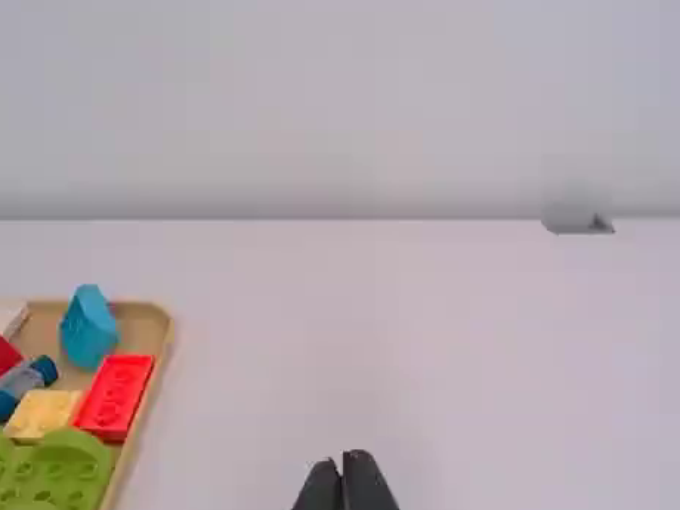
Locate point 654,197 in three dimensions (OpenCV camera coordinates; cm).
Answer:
(32.8, -6.0, 60.2)

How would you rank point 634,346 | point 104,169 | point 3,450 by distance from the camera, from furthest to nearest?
point 104,169
point 634,346
point 3,450

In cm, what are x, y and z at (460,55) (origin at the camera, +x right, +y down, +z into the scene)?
(10.8, -17.9, 52.5)

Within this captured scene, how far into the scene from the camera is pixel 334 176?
0.578 m

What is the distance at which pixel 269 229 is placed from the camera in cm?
55.1

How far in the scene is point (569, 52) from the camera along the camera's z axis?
0.527m

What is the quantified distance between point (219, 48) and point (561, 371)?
387 millimetres

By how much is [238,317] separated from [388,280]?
0.127 m

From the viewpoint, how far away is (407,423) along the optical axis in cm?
34.5

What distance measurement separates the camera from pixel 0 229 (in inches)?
21.35

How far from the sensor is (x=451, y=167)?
579mm

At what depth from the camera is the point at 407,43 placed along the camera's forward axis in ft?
1.701

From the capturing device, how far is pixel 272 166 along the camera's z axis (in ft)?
1.872

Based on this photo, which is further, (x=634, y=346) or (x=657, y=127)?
(x=657, y=127)

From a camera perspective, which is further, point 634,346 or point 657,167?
point 657,167

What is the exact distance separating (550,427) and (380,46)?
0.350m

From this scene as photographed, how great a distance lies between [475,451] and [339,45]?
362mm

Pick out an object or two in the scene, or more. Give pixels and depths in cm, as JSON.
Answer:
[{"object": "flat red block", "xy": [117, 396], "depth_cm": 33.9}, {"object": "pale yellow block", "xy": [42, 416], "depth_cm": 31.7}]
